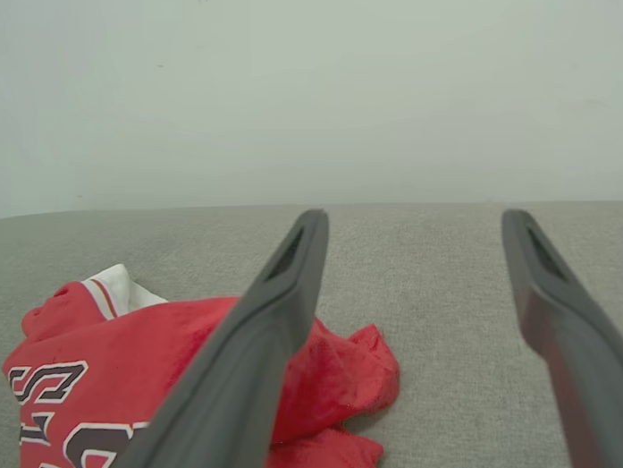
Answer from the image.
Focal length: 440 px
Tell me which of the garment at (107, 382) and the point at (106, 234) is more distant from the lens.

The point at (106, 234) is deeper.

Tell me which of the point at (171, 102) and the point at (576, 103) is more distant from the lens.

The point at (171, 102) is deeper.

Tell me which of the point at (337, 464) and the point at (263, 336) is more distant from the lens.

The point at (337, 464) is deeper.

Tell me which of the point at (371, 124) and the point at (356, 353) is more distant from the lens.

The point at (371, 124) is deeper.

